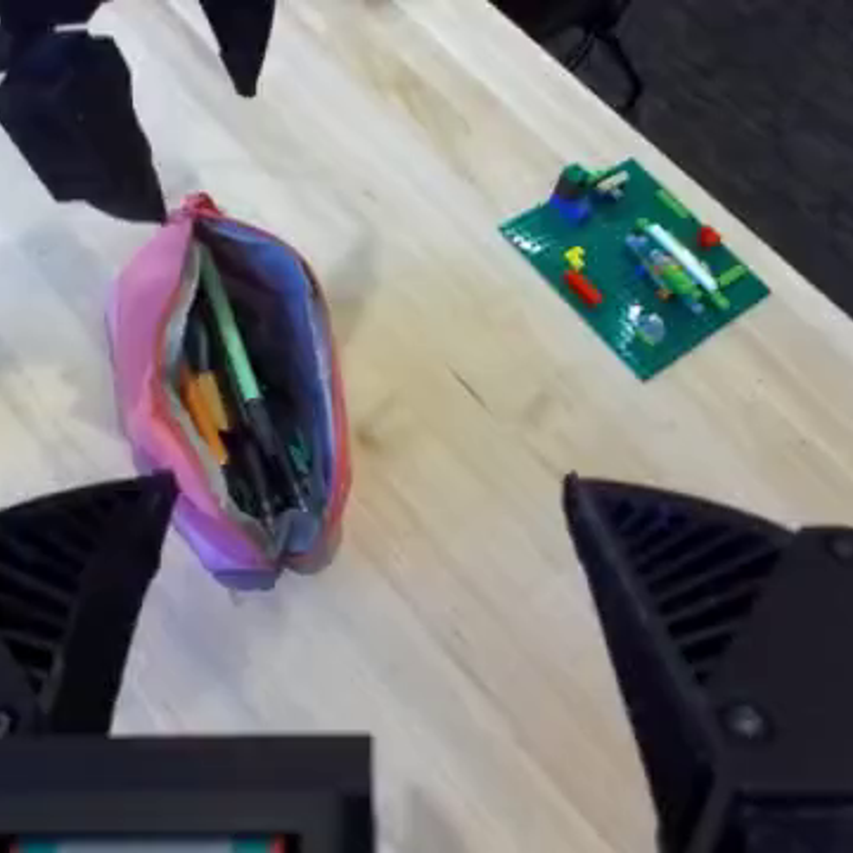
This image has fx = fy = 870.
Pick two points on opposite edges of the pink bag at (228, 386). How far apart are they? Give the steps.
Actual span: about 22.5 cm
Edges: (193, 198), (267, 587)
Apparent span = sqrt((267 - 193)^2 + (587 - 198)^2) = 396 px
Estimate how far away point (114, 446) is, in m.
0.513
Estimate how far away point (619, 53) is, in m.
2.038
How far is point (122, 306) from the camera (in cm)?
52.1
